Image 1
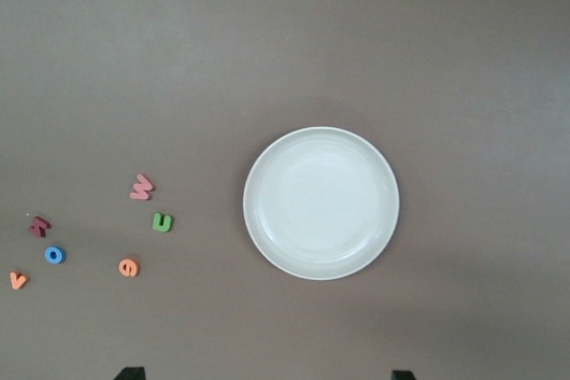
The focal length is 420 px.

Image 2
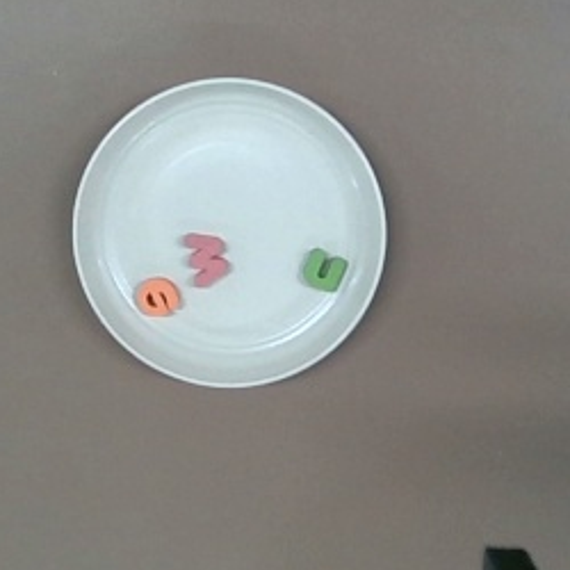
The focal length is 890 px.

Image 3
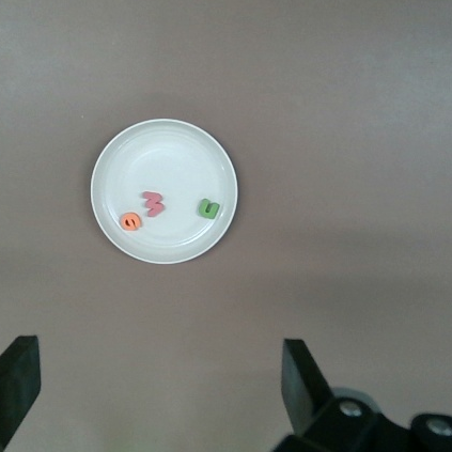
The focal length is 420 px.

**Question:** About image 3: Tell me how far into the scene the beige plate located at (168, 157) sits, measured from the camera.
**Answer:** 0.57 meters.

